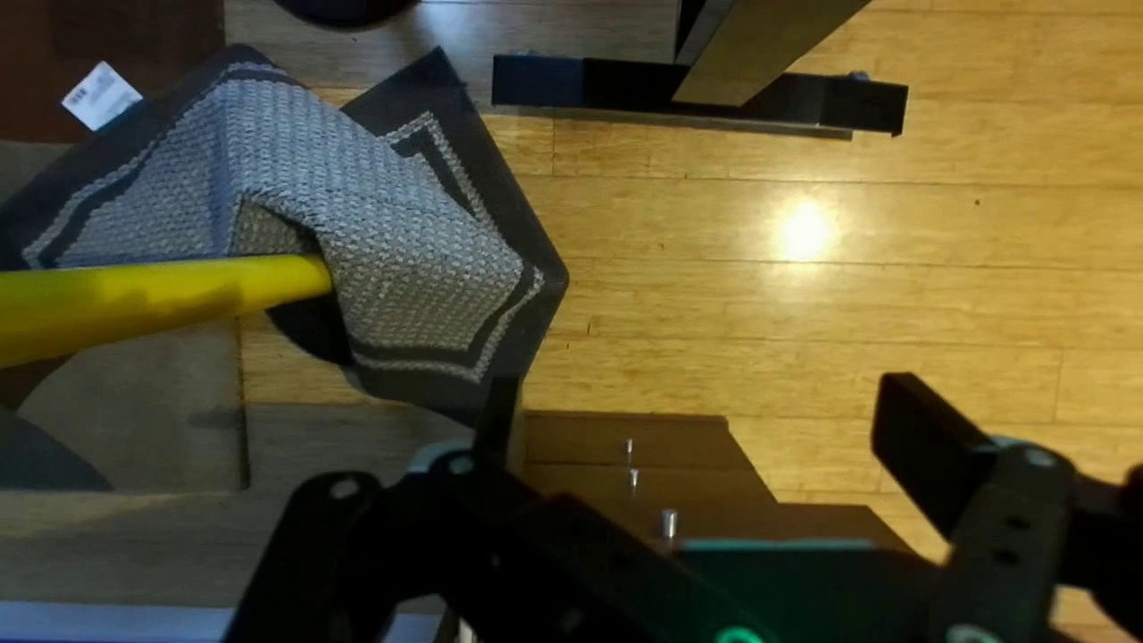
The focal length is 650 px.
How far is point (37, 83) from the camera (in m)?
1.145
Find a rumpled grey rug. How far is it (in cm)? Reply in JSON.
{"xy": [375, 196], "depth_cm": 98.4}
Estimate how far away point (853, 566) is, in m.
0.094
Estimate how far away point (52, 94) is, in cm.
114.7
